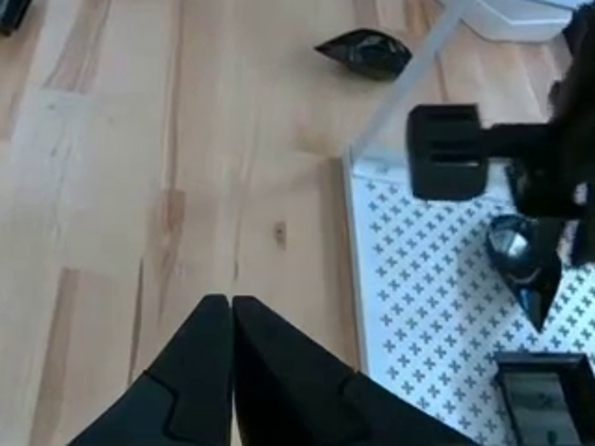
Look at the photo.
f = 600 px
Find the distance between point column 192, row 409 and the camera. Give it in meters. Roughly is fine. 0.06
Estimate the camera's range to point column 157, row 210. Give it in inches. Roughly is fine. 14
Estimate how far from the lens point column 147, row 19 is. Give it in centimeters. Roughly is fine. 44
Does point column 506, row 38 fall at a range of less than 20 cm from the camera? nope
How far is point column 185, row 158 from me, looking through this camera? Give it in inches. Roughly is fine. 15
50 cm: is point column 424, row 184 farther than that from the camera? nope
